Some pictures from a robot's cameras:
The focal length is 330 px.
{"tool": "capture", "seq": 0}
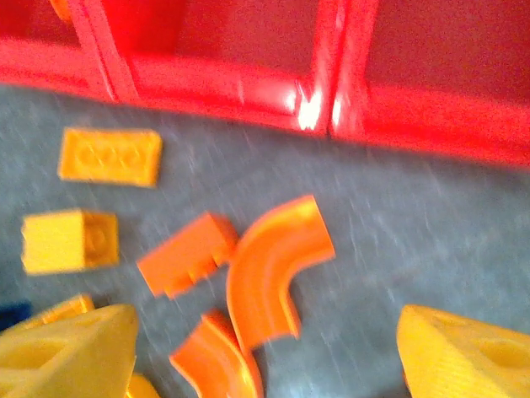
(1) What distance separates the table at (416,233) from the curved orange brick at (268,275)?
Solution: My estimate is 8.3 centimetres.
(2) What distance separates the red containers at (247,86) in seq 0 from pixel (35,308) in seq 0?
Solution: It comes to 20.0 centimetres.
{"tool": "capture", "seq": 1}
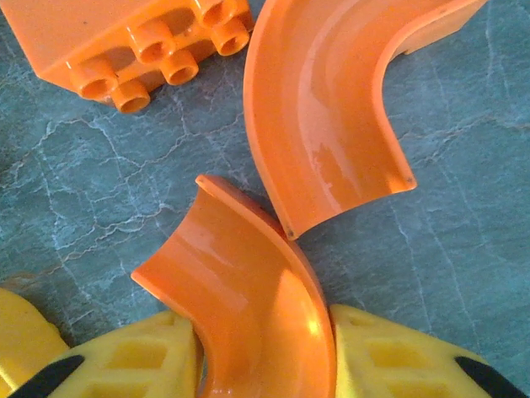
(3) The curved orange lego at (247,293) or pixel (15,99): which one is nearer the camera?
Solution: The closer one is the curved orange lego at (247,293).
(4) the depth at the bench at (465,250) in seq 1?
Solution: The bench at (465,250) in seq 1 sits about 8.9 centimetres away.
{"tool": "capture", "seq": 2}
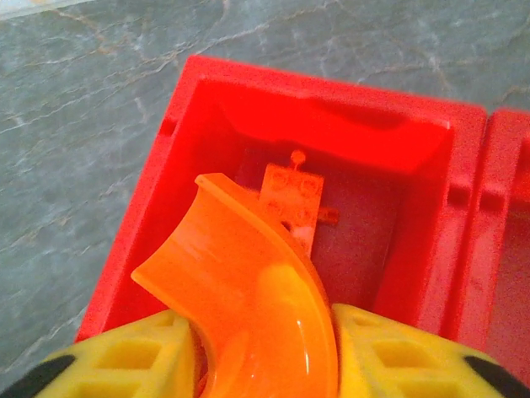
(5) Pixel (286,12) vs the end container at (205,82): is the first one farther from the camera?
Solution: Yes
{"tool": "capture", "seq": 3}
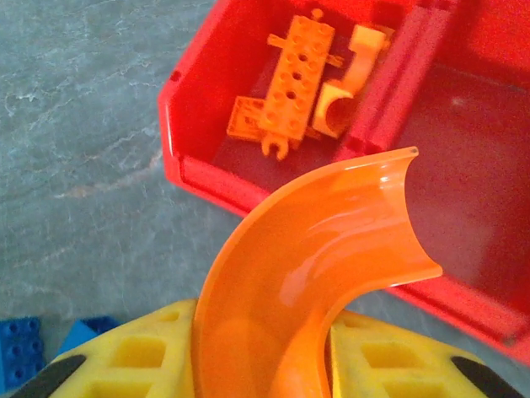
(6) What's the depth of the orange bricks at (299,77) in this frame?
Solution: 23.3 centimetres from the camera.
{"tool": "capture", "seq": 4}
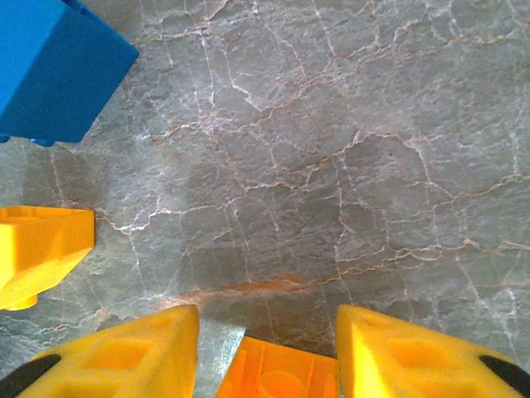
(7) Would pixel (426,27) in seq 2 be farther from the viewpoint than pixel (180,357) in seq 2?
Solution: Yes
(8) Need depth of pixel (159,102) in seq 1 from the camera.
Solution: 9.8 centimetres.
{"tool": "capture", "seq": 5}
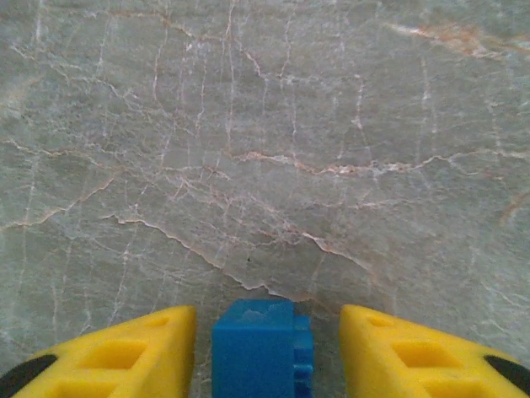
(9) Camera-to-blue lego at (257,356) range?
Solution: Maybe 7.5 centimetres.
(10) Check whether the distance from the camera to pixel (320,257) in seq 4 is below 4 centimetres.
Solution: No
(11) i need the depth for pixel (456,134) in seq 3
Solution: That's 22.6 centimetres.
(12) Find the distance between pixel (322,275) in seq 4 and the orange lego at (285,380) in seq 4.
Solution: About 3.2 centimetres, straight-line.
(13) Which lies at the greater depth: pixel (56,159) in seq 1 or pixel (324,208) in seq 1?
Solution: Pixel (56,159) in seq 1 is farther.
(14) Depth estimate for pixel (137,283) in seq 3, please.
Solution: Approximately 25.4 centimetres.
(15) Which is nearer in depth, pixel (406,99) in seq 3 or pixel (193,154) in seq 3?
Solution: It looks like pixel (406,99) in seq 3 is nearer.
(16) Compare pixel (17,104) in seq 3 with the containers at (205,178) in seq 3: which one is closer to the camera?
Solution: That's the containers at (205,178) in seq 3.
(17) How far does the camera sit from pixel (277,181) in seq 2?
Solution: Depth: 17.1 centimetres.
